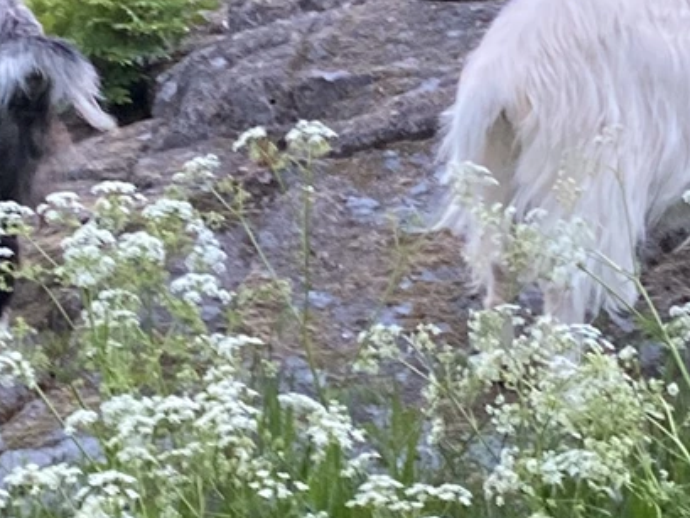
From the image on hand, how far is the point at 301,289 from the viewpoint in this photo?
16.8ft

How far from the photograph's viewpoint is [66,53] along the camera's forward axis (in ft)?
18.8

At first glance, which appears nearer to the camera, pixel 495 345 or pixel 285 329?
pixel 495 345

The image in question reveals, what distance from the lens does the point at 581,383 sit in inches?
118

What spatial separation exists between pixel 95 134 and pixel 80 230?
3890mm

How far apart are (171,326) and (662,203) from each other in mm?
1338

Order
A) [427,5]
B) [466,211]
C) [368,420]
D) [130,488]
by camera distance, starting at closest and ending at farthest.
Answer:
[130,488] → [368,420] → [466,211] → [427,5]

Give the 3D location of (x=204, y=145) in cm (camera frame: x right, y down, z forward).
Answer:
(-51, -41, 661)

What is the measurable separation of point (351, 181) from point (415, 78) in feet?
2.62

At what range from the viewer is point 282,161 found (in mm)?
4000

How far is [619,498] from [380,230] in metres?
2.51

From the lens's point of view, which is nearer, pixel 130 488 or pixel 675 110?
pixel 130 488

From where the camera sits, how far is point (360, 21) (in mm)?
7112

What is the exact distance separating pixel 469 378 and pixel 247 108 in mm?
3408

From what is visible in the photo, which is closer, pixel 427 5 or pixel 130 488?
pixel 130 488

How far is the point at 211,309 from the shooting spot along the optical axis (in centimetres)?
516

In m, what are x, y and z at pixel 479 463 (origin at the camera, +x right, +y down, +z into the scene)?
(0.27, 0.41, 3.62)

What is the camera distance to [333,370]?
181 inches

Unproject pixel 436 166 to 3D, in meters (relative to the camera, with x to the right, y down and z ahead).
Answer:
(0.29, -0.29, 5.70)

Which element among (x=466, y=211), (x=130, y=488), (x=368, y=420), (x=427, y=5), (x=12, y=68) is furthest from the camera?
(x=427, y=5)

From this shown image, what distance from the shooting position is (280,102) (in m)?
6.69

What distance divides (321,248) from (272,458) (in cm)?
240

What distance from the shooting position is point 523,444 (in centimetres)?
345
